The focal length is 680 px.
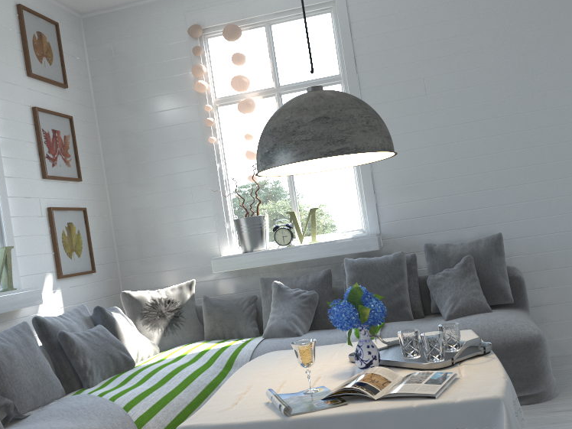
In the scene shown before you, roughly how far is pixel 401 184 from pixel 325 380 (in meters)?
3.40

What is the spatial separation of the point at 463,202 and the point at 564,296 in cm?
115

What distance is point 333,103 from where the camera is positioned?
265cm

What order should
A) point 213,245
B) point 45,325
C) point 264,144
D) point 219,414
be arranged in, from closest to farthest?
point 219,414, point 264,144, point 45,325, point 213,245

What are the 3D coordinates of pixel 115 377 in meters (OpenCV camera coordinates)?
(-1.14, 1.09, 4.54)

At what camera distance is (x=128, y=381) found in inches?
171

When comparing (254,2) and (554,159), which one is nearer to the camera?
(554,159)

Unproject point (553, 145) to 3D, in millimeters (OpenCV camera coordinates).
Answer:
(2233, -575, 5619)

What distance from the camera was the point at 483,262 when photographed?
5255mm

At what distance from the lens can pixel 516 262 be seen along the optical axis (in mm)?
5682

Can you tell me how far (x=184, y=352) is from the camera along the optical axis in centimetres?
516

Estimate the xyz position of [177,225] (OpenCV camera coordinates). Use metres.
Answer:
(-1.01, 0.11, 6.37)

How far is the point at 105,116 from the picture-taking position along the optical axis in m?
6.53

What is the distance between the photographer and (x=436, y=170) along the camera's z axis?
19.1 feet

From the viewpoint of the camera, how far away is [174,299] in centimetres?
582

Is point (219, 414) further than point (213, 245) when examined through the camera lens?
No

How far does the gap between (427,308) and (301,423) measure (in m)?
3.39

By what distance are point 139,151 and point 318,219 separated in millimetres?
1815

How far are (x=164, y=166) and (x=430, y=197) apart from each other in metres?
2.48

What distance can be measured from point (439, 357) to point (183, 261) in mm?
3989

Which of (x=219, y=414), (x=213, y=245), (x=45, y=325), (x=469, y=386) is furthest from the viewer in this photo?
(x=213, y=245)

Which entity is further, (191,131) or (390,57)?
(191,131)

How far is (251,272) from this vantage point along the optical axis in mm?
6211
